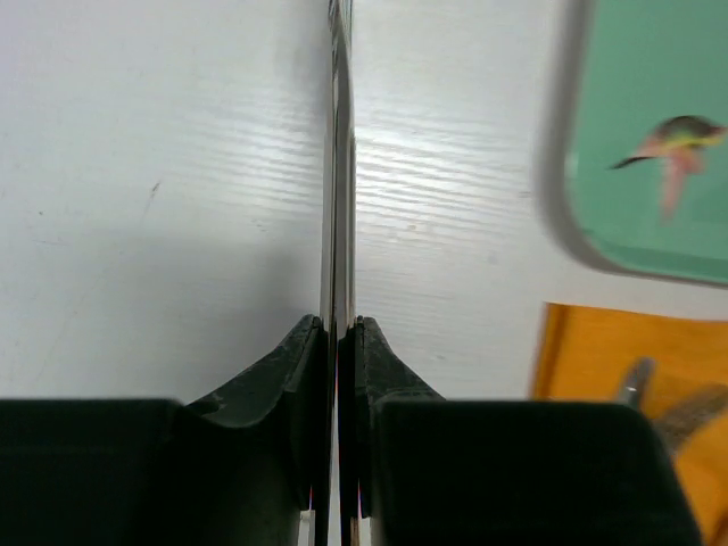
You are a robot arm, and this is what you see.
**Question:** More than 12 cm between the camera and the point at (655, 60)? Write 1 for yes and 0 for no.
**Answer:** 1

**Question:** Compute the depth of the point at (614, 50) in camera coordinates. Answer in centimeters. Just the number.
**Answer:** 20.6

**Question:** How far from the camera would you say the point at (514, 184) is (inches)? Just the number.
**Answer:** 8.2

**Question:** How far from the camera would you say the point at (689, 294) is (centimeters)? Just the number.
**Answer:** 22.8

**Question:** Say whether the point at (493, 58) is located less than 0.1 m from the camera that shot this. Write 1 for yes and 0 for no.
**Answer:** 0

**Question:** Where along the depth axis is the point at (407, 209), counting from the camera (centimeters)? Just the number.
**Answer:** 20.4

